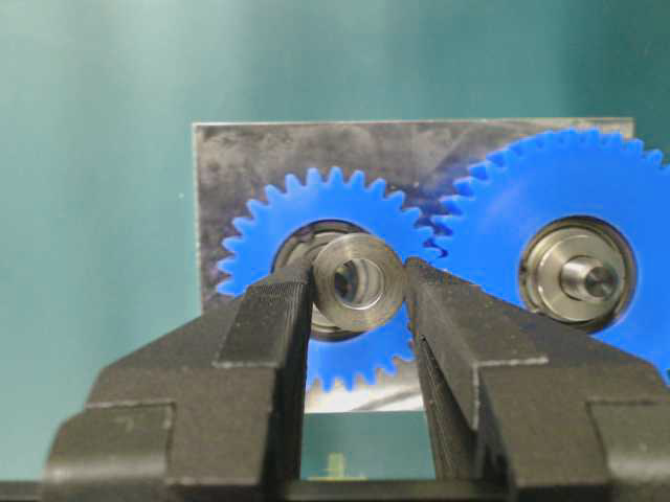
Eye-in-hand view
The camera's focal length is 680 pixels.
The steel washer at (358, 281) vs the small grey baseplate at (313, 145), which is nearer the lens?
steel washer
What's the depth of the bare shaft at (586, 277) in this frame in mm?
179
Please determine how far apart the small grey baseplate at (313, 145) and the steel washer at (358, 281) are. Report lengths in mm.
57
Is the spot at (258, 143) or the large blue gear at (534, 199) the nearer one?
large blue gear at (534, 199)
